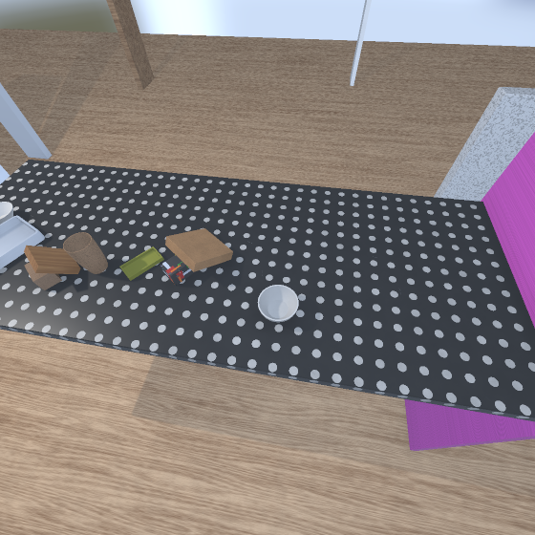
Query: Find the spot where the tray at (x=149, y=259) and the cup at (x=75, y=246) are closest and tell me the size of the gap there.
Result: Approx. 0.037 meters.
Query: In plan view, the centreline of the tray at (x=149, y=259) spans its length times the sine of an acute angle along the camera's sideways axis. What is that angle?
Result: Approx. 49°.
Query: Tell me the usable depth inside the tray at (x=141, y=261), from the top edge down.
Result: Approx. 0.008 meters.
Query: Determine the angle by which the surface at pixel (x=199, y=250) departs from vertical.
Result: Approx. 64°.
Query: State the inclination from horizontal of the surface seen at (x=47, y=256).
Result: Approx. 48°.
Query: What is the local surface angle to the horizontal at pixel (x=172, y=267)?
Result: Approx. 1°.
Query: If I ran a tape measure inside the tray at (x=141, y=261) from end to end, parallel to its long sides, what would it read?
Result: Approx. 0.089 meters.
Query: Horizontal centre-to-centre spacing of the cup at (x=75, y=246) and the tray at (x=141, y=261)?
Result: Approx. 0.113 meters.
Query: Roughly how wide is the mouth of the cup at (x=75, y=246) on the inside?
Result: Approx. 0.059 meters.
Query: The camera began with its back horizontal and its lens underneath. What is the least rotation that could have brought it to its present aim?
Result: Approx. 36°.
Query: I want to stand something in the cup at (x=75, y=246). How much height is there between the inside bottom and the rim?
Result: Approx. 0.093 meters.
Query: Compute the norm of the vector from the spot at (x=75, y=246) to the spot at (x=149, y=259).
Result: Approx. 0.167 meters.
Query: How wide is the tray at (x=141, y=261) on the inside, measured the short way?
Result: Approx. 0.042 meters.
